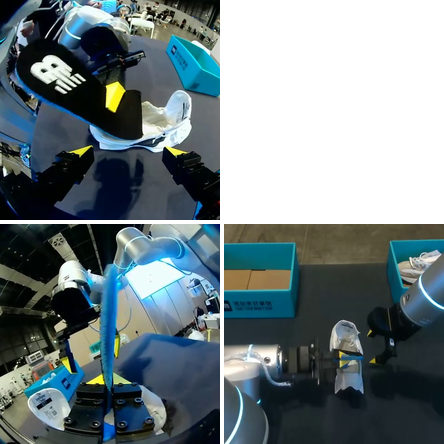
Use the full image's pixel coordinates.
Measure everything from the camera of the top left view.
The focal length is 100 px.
From the camera, how far is the surface at <103, 72>? A rough figure will do. Somewhere near 172 mm.
The insole at <81, 98> is how far from the camera? A rough figure will do. I'd estimate 100 mm.
Is the surface at <170, 68> less than 270 mm away from where the picture was taken? Answer yes or no. no
